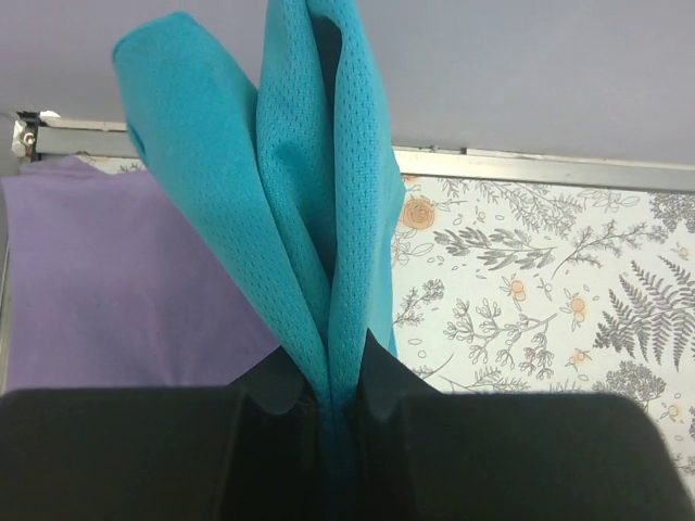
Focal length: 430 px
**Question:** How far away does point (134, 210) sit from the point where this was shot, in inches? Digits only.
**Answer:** 12.0

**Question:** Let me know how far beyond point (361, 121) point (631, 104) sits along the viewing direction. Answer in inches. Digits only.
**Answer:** 8.4

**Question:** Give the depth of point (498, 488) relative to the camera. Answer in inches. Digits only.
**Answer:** 1.1

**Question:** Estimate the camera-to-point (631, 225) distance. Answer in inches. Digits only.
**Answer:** 15.2

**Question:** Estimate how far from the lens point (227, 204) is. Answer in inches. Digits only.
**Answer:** 3.3

